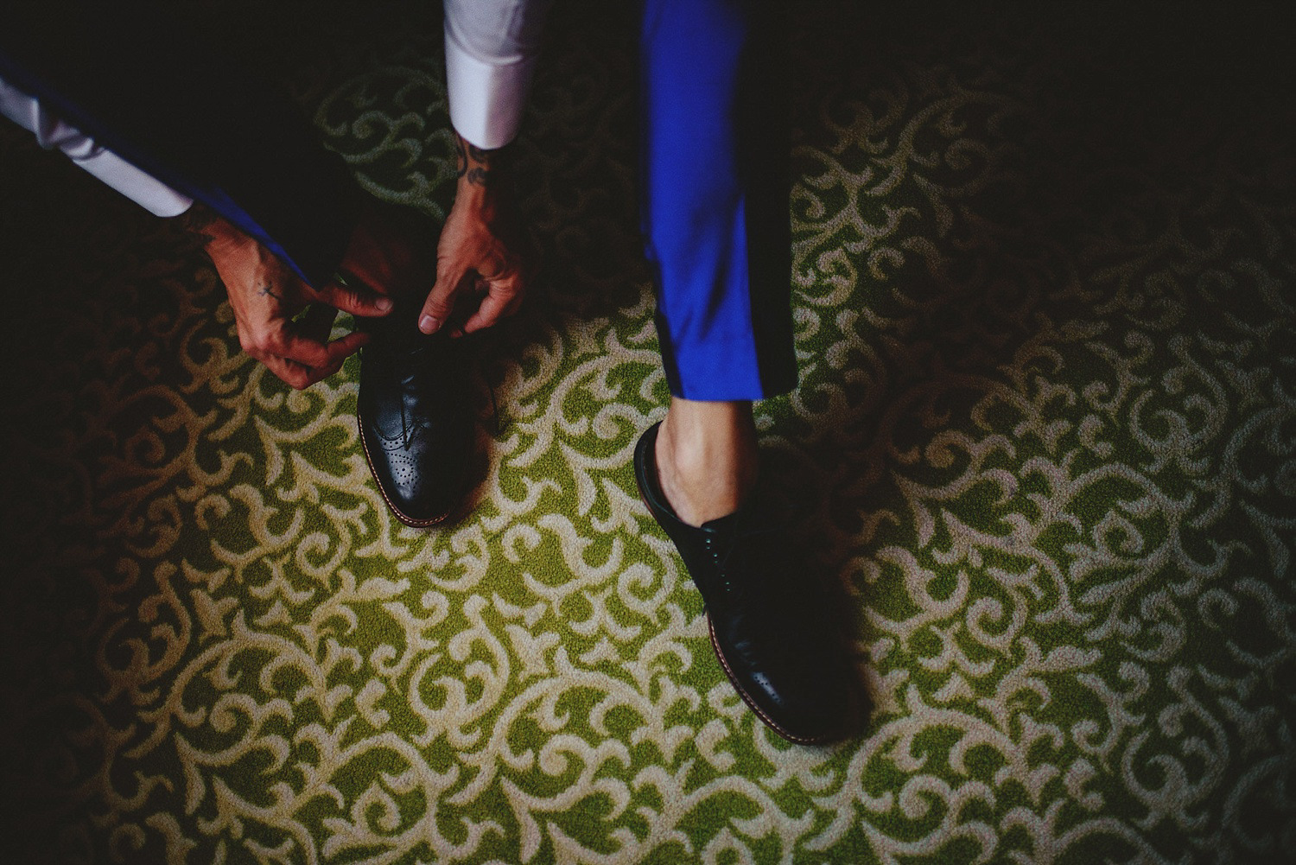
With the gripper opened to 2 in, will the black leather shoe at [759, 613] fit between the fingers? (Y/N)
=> N
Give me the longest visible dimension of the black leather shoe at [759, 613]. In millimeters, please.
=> 270 mm
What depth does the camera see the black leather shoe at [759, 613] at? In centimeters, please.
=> 63.9 cm
